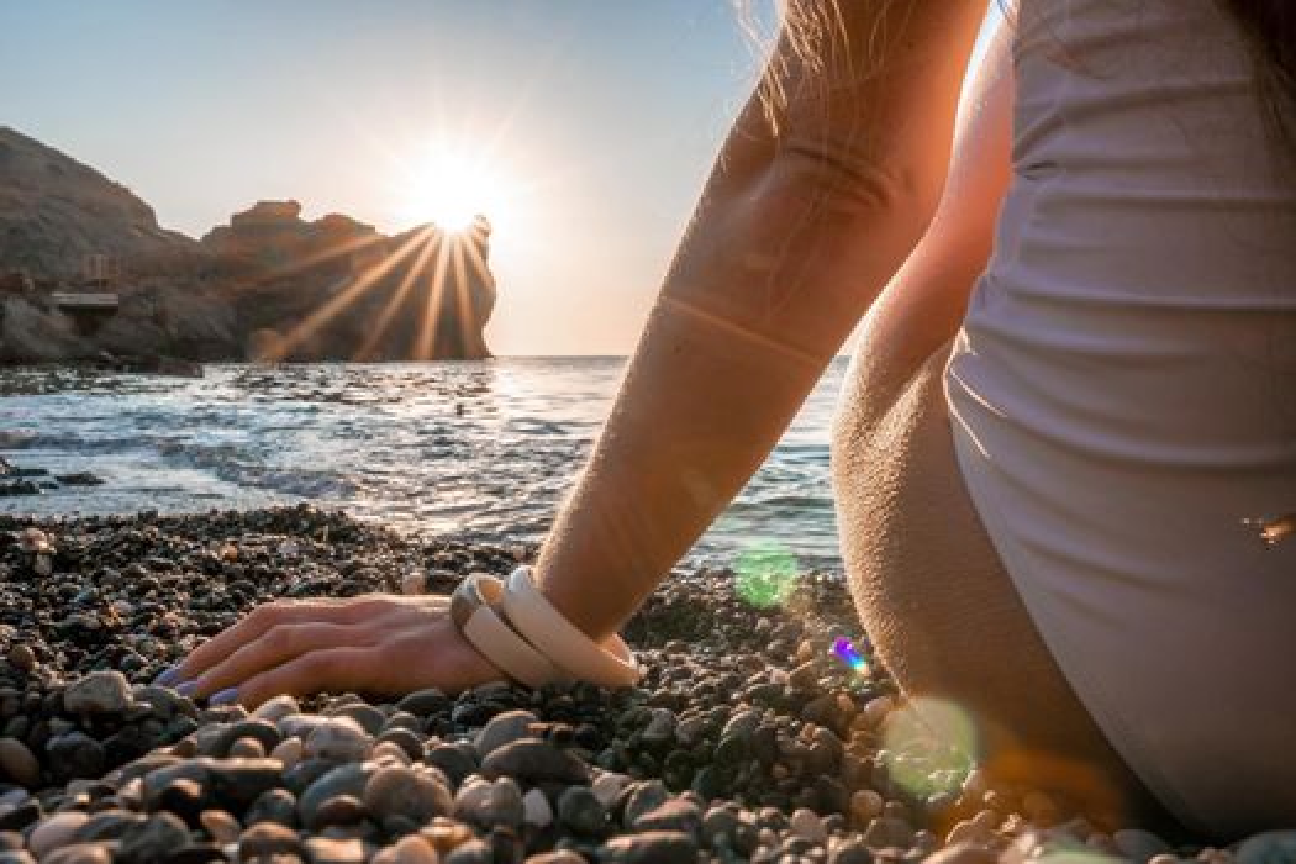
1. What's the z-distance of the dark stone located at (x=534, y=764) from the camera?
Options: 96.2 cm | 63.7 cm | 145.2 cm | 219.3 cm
63.7 cm
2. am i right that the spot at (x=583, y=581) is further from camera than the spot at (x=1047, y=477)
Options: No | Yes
Yes
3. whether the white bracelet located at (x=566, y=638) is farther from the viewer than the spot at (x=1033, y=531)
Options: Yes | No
Yes
